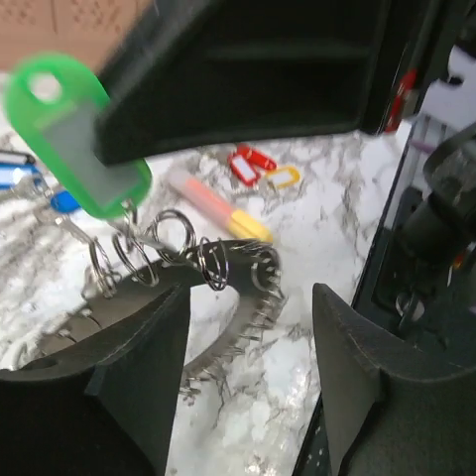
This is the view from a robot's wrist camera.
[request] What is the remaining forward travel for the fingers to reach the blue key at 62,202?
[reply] About 15.3 cm
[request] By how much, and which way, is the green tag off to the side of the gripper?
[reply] Left by 4.2 cm
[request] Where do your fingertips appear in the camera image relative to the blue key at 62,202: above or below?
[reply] Below
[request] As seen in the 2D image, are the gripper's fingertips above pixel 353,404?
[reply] Yes
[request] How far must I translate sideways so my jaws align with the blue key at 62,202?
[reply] Left by 16.6 cm
